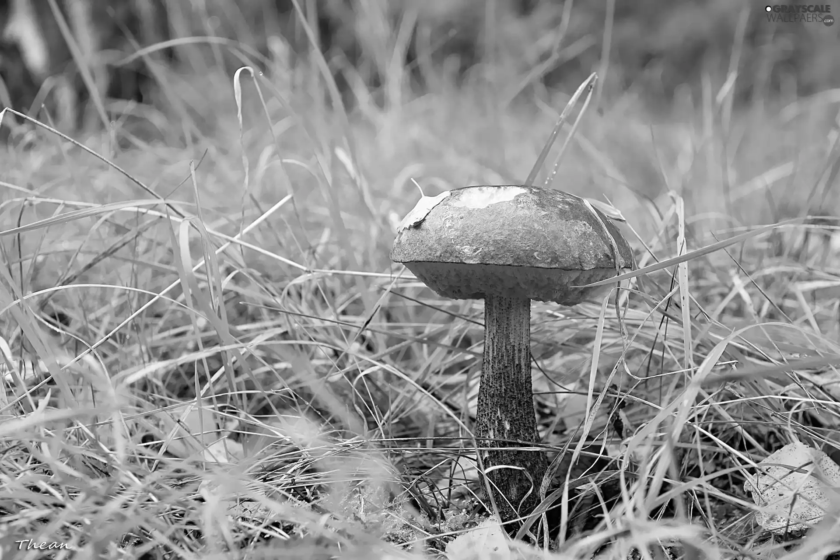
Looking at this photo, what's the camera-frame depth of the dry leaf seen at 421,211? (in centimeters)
Roughly 32.0 cm
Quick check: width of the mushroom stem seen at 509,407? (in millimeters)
Roughly 24 mm
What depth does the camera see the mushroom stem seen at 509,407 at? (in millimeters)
Roughly 344 mm
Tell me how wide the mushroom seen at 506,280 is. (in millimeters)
Roughly 96 mm
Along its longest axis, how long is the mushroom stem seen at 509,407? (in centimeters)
Roughly 9.7 cm
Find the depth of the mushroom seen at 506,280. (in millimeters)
Roughly 318 mm
